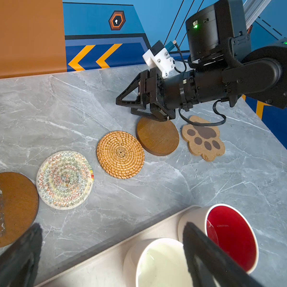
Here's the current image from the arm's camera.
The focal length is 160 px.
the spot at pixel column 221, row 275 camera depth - 71 millimetres
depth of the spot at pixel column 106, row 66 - 497 millimetres
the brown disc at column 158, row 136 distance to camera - 402 millimetres
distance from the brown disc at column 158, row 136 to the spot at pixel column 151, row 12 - 314 millimetres
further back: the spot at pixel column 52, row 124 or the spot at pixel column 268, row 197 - the spot at pixel column 268, row 197
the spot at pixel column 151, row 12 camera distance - 437 millimetres
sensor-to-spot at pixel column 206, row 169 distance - 421 millimetres
